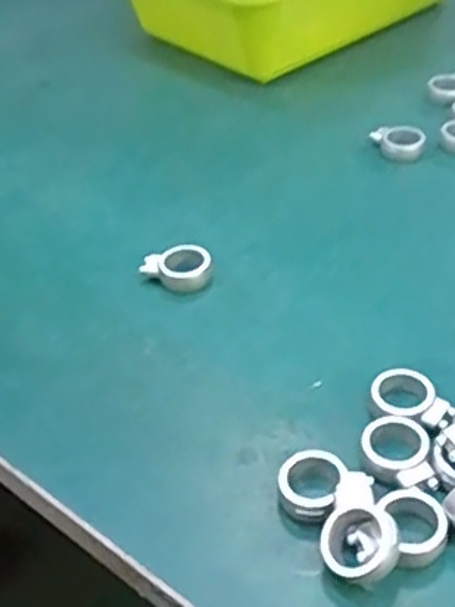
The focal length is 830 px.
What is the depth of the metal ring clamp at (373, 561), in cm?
27.9
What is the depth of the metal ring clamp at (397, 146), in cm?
49.4
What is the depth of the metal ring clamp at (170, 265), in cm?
40.5
